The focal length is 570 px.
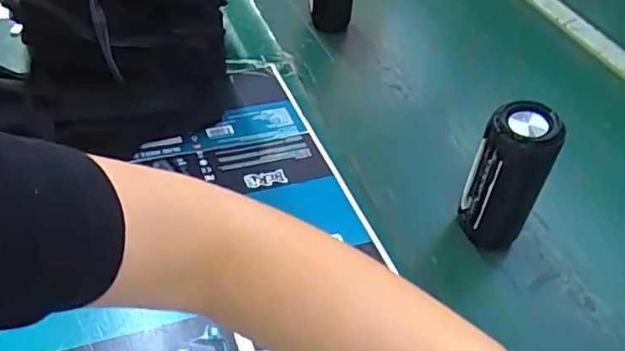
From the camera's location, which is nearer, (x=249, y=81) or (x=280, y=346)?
(x=280, y=346)

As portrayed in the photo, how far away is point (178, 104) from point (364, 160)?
1.018ft

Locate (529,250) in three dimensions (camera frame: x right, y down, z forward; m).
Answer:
(0.216, 0.074, 0.569)

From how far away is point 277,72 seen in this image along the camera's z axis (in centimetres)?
69.5

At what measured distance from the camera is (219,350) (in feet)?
1.441

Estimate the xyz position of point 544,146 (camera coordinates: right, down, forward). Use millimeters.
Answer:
(192, -24, 471)

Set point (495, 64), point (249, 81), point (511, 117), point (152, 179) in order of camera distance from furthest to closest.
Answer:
point (495, 64) → point (249, 81) → point (511, 117) → point (152, 179)

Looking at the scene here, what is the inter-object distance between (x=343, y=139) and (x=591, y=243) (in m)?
0.327

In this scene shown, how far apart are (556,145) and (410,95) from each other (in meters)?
0.288

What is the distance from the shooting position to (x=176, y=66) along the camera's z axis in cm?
51.8

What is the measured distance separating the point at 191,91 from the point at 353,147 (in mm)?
295

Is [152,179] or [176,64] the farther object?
[176,64]

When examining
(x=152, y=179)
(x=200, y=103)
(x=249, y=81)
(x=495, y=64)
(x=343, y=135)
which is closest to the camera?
(x=152, y=179)

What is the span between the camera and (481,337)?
0.290 m

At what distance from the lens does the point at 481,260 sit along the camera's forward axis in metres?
0.569

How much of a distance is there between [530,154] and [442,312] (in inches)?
9.13

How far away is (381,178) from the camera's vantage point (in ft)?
2.515

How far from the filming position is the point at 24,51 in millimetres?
670

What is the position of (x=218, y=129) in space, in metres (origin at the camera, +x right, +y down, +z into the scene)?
(-0.102, -0.050, 0.615)

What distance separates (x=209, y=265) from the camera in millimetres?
280

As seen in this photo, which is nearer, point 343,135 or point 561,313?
point 561,313

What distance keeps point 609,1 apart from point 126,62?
125.2 cm

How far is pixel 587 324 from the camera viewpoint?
0.515 metres
